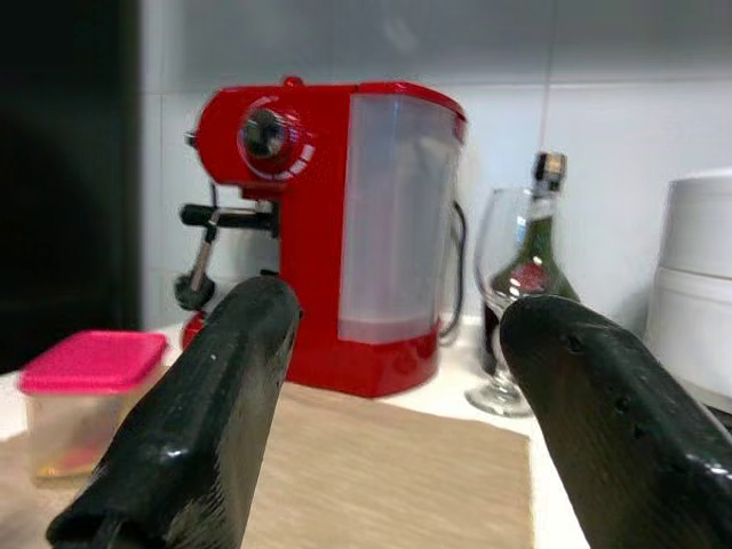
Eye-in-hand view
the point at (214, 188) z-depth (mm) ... 555
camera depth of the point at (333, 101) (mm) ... 405
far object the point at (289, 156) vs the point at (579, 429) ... point at (289, 156)
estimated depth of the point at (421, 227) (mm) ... 430
